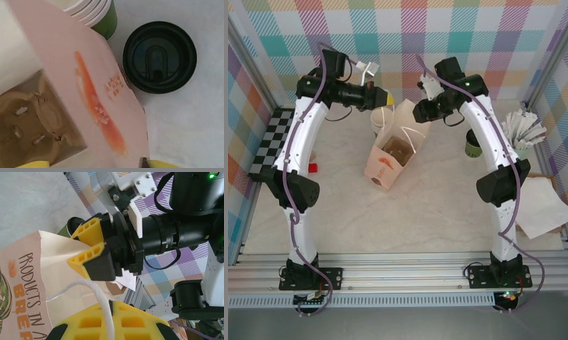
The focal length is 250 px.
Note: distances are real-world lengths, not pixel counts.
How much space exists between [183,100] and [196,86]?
0.082 feet

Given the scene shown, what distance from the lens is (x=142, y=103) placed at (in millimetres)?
346

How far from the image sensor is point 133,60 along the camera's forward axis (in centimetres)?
32.2

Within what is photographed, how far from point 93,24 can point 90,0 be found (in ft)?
0.145

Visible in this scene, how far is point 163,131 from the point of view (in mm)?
337

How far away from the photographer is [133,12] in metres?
0.363

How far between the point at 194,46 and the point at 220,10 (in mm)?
70

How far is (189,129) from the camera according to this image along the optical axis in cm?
33.1

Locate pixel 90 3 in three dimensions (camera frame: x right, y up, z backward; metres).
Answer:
(-0.020, 0.073, -0.224)

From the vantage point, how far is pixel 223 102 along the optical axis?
0.327m

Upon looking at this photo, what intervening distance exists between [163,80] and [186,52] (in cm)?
4.5

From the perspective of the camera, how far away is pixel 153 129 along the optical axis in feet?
1.114

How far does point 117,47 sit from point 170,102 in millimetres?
106

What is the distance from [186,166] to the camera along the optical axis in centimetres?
32.7

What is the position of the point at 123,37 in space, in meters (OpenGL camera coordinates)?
(0.017, 0.067, -0.362)

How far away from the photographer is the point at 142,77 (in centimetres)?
32.2

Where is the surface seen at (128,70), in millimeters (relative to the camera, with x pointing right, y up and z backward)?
(21, 18, -322)

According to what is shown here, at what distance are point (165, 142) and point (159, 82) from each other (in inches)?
3.22
